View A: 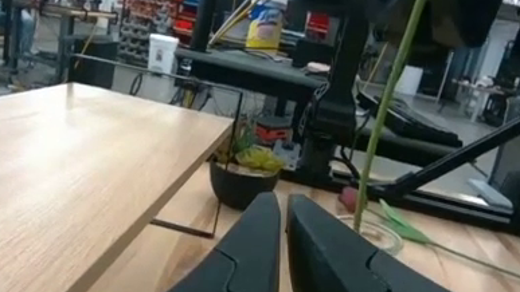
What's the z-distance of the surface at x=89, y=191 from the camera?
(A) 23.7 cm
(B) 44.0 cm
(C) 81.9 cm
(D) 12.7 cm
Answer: (A)
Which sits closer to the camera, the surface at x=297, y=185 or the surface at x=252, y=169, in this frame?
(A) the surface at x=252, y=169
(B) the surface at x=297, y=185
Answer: (A)
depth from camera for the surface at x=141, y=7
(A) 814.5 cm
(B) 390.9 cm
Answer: (B)
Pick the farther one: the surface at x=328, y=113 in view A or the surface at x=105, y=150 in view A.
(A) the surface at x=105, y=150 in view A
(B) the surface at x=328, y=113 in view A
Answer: (B)
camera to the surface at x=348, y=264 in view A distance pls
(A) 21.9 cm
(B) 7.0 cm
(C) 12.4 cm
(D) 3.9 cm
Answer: (B)
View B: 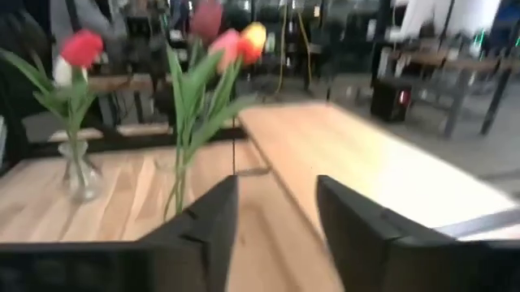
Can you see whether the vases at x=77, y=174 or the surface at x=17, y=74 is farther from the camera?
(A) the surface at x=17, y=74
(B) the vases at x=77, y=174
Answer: (A)
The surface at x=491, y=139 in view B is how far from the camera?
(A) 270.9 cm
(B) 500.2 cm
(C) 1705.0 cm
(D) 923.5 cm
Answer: (A)
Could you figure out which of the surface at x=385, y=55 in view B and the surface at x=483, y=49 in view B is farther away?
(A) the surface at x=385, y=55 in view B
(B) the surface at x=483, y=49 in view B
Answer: (A)
